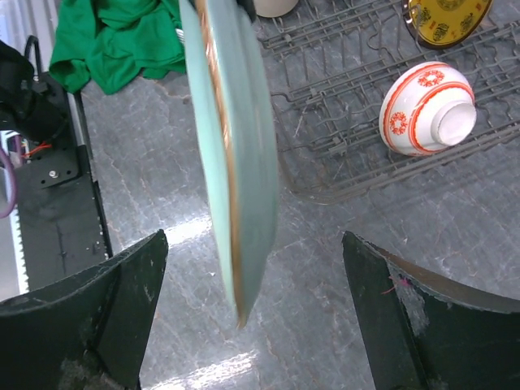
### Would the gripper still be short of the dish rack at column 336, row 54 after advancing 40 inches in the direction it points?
No.

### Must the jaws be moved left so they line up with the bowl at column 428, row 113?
No.

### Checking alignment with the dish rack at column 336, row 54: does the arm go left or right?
Right.

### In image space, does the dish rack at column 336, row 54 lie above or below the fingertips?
Above.

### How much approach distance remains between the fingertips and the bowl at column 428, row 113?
Roughly 20.7 centimetres.

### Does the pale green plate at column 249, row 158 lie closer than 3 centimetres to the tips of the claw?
No.

